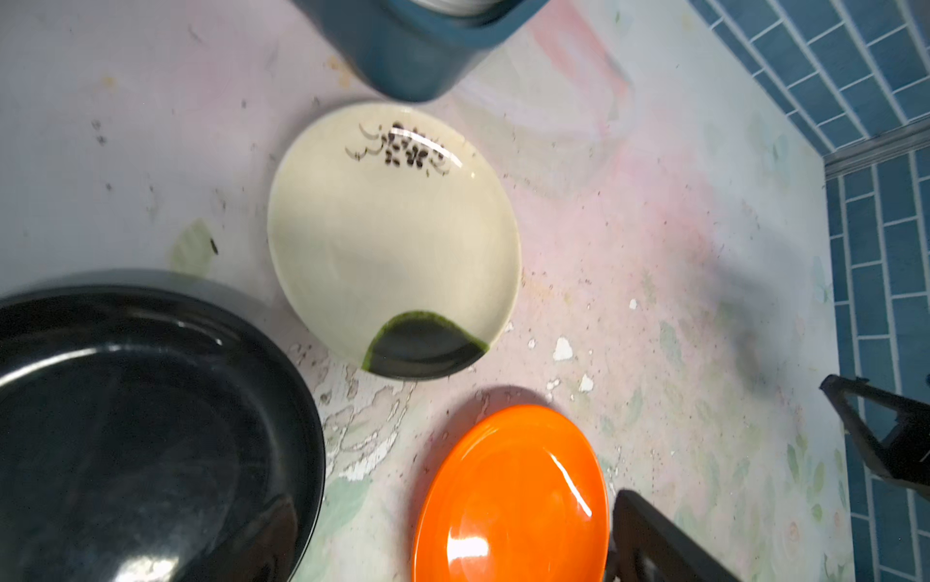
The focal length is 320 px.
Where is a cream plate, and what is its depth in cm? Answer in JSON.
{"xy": [395, 239], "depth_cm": 20.0}
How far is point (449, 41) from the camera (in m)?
0.146
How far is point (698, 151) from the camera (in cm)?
39.0
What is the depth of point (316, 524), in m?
0.158
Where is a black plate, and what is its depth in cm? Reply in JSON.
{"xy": [162, 455], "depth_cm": 13.4}
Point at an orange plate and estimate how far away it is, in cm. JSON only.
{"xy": [515, 520], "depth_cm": 21.9}
